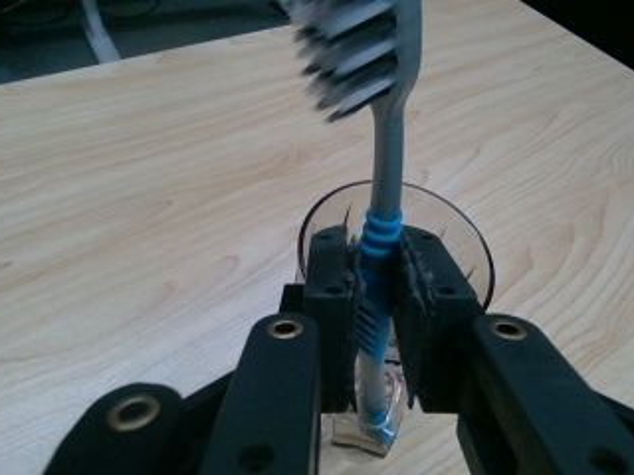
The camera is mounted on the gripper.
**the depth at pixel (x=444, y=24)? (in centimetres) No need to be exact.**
50 cm.

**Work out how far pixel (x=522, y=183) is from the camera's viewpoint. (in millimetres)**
347 mm.

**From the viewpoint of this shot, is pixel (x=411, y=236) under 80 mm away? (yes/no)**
No.

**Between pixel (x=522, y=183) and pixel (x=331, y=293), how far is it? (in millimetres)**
317 mm.

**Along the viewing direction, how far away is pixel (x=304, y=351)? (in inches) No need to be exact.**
3 in.

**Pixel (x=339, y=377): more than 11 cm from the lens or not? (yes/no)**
No.

